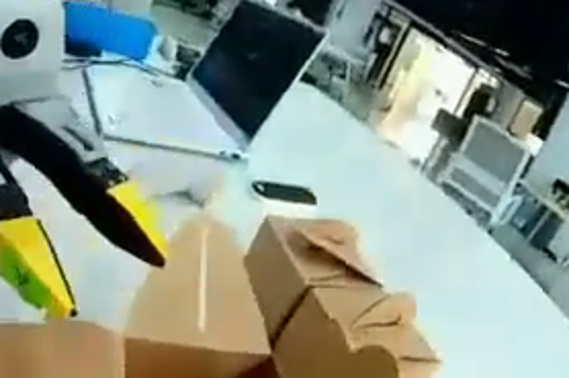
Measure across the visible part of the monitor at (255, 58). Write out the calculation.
Real size ~ 21.9 cm
Opposite edges: (221, 109), (286, 14)
Size in pixels = sqrt((286 - 221)**2 + (109 - 14)**2) = 115 px
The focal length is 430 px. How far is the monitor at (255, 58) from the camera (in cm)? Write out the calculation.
Depth = focal length * real size / size in pixels = 430 * 21.9 / 115 = 81.9 cm
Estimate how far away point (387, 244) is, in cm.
68.7
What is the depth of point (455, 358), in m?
0.469
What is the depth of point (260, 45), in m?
0.781
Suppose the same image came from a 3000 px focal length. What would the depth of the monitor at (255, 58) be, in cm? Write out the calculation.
Depth = focal length * real size / size in pixels = 3000 * 21.9 / 115 = 571.3 cm
